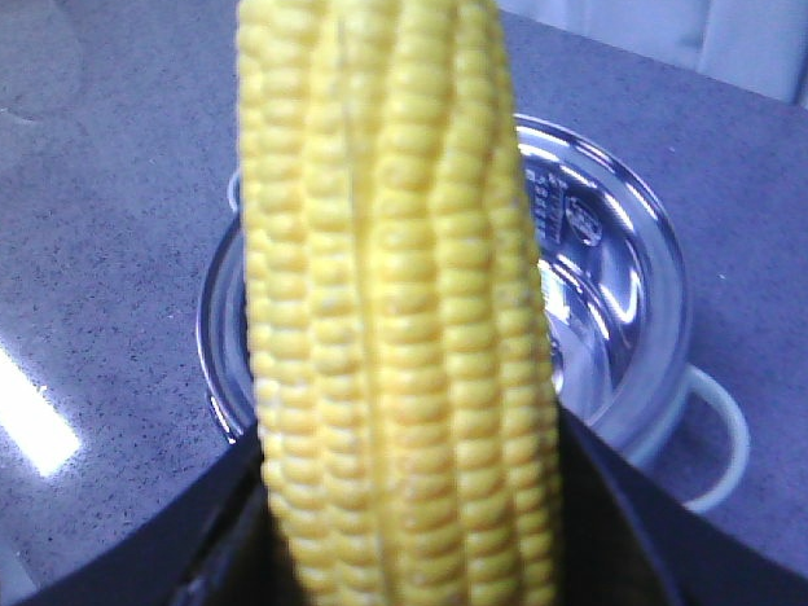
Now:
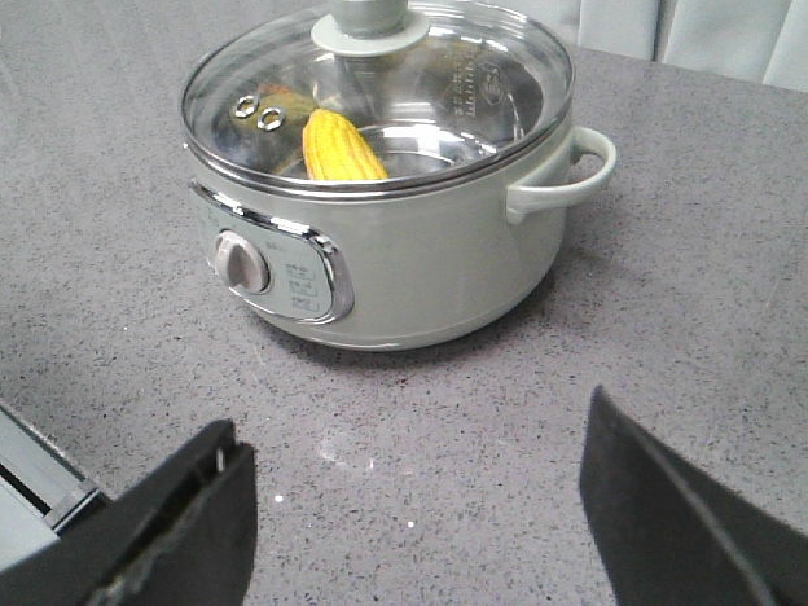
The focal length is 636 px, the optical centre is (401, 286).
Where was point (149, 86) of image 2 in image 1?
[192, 115]
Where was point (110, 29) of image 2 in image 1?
[154, 23]
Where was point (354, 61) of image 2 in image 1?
hidden
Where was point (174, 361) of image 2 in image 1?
hidden
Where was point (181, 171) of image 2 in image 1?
hidden
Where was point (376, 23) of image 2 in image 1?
hidden
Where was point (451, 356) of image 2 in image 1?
hidden
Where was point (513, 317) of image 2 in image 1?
hidden
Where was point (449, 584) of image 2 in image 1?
out of view
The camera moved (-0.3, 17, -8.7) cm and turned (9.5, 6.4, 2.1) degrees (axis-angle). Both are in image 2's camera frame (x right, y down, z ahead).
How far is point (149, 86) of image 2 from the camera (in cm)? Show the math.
Match in image 1: (192, 115)
Lens distortion: small
Corrected for the turn = (192, 115) rotated by (-9.5, -6.4, -2.1) degrees = (113, 228)
Disparity in y = 228 - 86 = 142 px
Pixels from centre = 228 - 286 = -58 px
Depth = (focal length × move down - pixels from centre × move ahead) / disparity = (636 × 17 - (-58) × (-8.7)) / 142 = (10812 - 504.6) / 142 = 10307.4 / 142 = 72.6 cm
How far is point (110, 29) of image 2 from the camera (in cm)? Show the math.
Match in image 1: (154, 23)
Lens distortion: small
Corrected for the turn = (154, 23) rotated by (-9.5, -6.4, -2.1) degrees = (76, 140)
Disparity in y = 140 - 29 = 111 px
Pixels from centre = 140 - 286 = -146 px
Depth = (focal length × move down - pixels from centre × move ahead) / disparity = (636 × 17 - (-146) × (-8.7)) / 111 = (10812 - 1270.2) / 111 = 9541.8 / 111 = 86.0 cm
